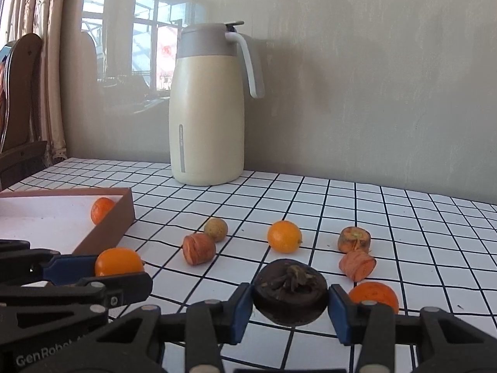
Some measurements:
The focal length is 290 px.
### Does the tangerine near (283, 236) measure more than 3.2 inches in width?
Nope.

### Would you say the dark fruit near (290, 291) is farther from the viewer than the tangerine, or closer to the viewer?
Closer.

